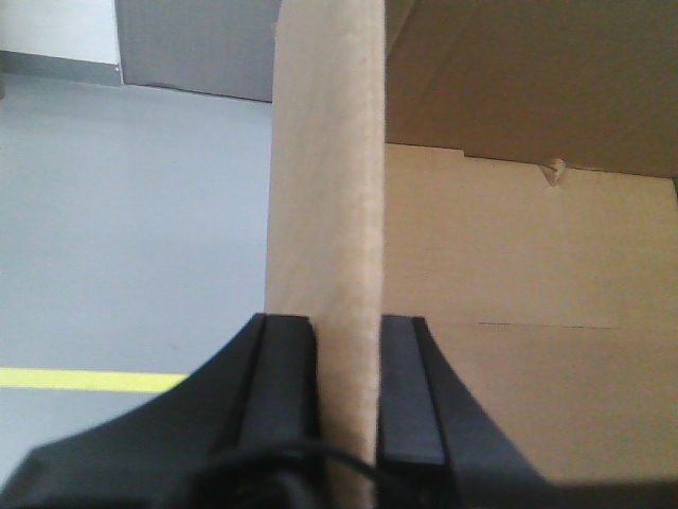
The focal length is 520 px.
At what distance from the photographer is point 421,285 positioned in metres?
0.343

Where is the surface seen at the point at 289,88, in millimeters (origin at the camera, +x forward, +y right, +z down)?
(190, -13, -52)

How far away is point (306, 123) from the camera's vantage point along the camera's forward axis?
0.140 meters

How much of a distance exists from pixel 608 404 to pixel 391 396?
32.7cm

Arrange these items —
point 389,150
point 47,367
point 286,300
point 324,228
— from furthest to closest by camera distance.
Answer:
point 47,367 → point 389,150 → point 286,300 → point 324,228

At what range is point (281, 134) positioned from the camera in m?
0.207

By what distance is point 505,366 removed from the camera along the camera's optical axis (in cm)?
33.6

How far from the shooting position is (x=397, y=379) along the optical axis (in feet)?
0.289

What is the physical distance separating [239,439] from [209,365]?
0.057ft

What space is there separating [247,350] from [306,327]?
1.4 cm

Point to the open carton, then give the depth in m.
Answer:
[530,244], 0.370 m

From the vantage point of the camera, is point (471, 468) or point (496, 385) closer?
point (471, 468)

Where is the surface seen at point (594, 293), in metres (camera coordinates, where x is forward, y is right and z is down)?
(0.374, 0.191, 0.044)

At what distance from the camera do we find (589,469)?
33.1cm

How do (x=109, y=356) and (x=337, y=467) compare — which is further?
(x=109, y=356)

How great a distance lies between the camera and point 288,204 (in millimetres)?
160

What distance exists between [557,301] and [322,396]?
0.316 metres

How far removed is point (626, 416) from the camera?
345 millimetres
